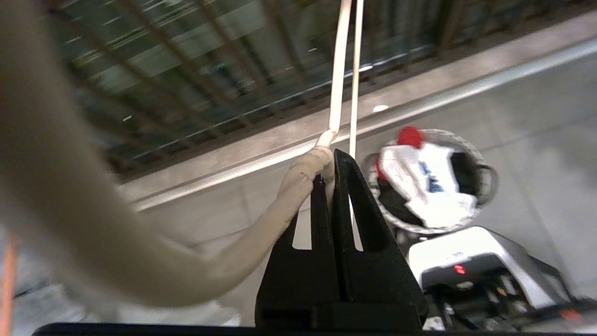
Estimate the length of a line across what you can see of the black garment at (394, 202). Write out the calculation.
Physical span ≈ 17.7 cm
Edge pixels: (379, 187), (417, 225)
Apparent span = √((417 - 379)² + (225 - 187)²) = 54 px
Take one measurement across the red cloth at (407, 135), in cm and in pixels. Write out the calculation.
Physical span ≈ 8.3 cm
Edge pixels: (398, 134), (423, 139)
Apparent span = √((423 - 398)² + (139 - 134)²) = 25 px
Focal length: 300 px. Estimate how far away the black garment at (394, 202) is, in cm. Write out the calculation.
Distance = focal length × physical span / apparent span = 300 × 17.7 / 54 = 98.3 cm
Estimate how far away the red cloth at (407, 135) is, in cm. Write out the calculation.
Distance = focal length × physical span / apparent span = 300 × 8.3 / 25 = 99.6 cm
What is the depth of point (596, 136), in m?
1.143
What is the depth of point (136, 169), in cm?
131.6
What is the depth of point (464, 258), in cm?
100.3
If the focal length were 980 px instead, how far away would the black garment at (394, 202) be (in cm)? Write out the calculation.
Distance = focal length × physical span / apparent span = 980 × 17.7 / 54 = 321.2 cm
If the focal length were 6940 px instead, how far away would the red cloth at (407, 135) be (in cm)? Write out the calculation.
Distance = focal length × physical span / apparent span = 6940 × 8.3 / 25 = 2304.1 cm
